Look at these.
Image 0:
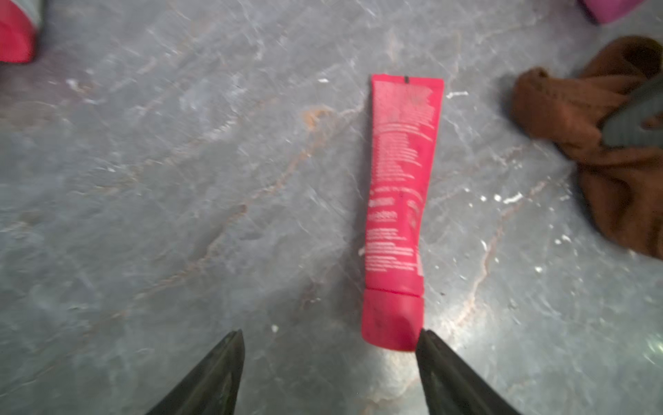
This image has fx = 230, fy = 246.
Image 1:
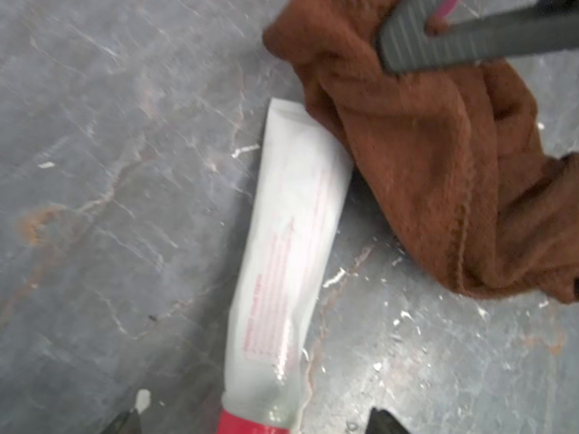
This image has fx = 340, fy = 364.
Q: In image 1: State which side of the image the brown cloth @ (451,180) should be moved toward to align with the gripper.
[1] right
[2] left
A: 2
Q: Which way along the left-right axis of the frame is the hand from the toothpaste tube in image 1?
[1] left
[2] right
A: 1
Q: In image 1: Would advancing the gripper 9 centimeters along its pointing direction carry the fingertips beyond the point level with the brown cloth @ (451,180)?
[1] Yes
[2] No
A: 1
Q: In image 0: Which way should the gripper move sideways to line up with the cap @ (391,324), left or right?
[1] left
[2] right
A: 2
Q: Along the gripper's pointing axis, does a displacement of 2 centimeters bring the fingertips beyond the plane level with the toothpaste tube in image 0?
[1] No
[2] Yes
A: 1
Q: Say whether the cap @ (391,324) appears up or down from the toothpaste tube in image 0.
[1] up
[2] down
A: 2
